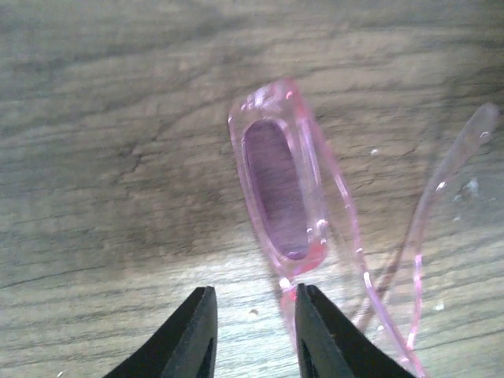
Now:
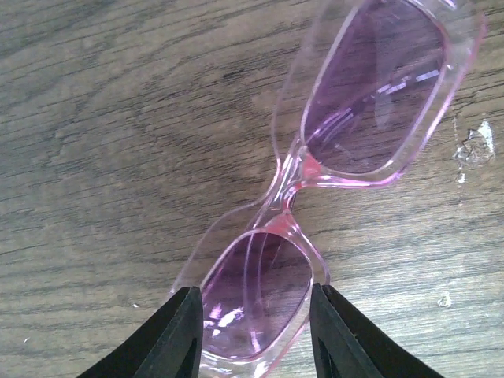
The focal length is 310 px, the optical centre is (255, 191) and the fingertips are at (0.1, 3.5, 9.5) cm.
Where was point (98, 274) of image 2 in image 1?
[158, 297]
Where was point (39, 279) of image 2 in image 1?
[89, 305]
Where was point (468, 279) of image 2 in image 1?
[454, 289]
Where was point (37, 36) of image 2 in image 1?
[128, 48]
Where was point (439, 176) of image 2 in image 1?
[444, 214]
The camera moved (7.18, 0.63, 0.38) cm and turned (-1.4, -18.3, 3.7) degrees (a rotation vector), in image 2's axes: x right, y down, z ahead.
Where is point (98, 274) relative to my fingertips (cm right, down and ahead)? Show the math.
Same point in image 1: (158, 297)
Lens distortion: small
Without the rotation = (158, 297) rotated by (1.4, 18.3, -3.7) degrees = (267, 287)
Disparity in x = 267 − 98 = 169 px
Pixels from centre = 267 − 255 = 12 px
Depth = (focal length × move right − pixels from centre × move ahead) / disparity = (310 × 7.18 − 12 × 0.38) / 169 = (2225.8 − 4.56) / 169 = 2221.24 / 169 = 13.1 cm
Right of the camera = (x − centre x) × depth / focal length = (98 − 255) × 13.1 / 310 = -6.6 cm
Down from the camera = (y − centre y) × depth / focal length = (274 − 191) × 13.1 / 310 = 3.5 cm
From the fingertips = (right, down, depth) − fingertips = (-6.6, 3.5, 13.1) − (0.1, 3.5, 9.5) = (-6.7, 0.0, 3.6) cm
If I closed now, would that point be between the fingertips? no
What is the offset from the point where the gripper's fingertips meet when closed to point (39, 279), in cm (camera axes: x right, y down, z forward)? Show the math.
Same point in image 1: (89, 305)
Lens distortion: small
Without the rotation = (89, 305) rotated by (1.4, 18.3, -3.7) degrees = (208, 292)
Disparity in x = 208 − 39 = 169 px
Pixels from centre = 208 − 255 = -47 px
Depth = (focal length × move right − pixels from centre × move ahead) / disparity = (310 × 7.18 − (-47) × 0.38) / 169 = (2225.8 − (-17.86)) / 169 = 2243.66 / 169 = 13.3 cm
Right of the camera = (x − centre x) × depth / focal length = (39 − 255) × 13.3 / 310 = -9.3 cm
Down from the camera = (y − centre y) × depth / focal length = (279 − 191) × 13.3 / 310 = 3.8 cm
From the fingertips = (right, down, depth) − fingertips = (-9.3, 3.8, 13.3) − (0.1, 3.5, 9.5) = (-9.4, 0.3, 3.8) cm
If I closed now, would that point be between the fingertips? no
